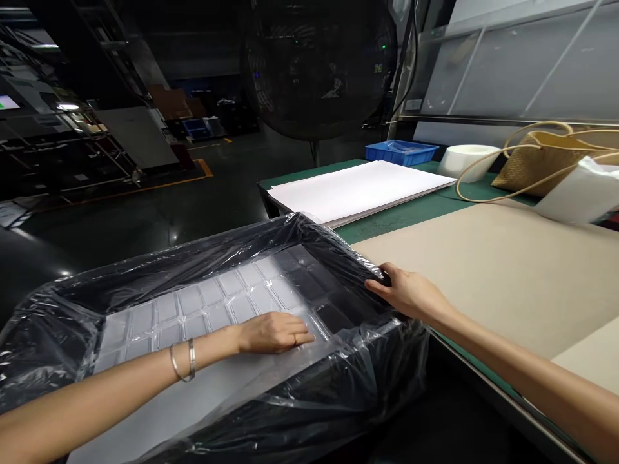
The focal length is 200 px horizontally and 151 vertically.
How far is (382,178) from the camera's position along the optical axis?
0.664 metres

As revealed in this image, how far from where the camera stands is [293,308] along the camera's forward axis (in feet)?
1.373

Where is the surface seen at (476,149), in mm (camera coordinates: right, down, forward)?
(504, -333, 652)

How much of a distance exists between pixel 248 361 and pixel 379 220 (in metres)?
0.478

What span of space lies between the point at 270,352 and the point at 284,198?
0.477m

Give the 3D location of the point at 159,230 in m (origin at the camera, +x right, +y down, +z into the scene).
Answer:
(-1.451, -0.020, 1.892)

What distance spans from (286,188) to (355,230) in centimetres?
29.9

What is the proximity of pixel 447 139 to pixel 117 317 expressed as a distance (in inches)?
51.01

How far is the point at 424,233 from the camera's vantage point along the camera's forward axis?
460 millimetres

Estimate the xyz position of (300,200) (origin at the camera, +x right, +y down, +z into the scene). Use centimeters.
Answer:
(-2.6, -12.1, 58.5)

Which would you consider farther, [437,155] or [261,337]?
[437,155]

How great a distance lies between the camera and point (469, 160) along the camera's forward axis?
66.5cm

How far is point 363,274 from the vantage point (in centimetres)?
35.0

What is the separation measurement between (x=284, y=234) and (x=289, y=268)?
0.393 feet

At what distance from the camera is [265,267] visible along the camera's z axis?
52.0 centimetres

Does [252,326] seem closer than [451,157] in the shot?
Yes

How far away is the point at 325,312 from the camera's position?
1.337ft

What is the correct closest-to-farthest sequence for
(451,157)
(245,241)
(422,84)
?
(245,241)
(451,157)
(422,84)

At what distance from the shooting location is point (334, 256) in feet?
1.348

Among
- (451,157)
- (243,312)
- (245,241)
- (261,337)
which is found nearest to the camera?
(261,337)

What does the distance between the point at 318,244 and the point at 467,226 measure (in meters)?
0.332

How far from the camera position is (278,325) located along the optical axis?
296 millimetres

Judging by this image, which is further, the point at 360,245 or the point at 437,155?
the point at 437,155
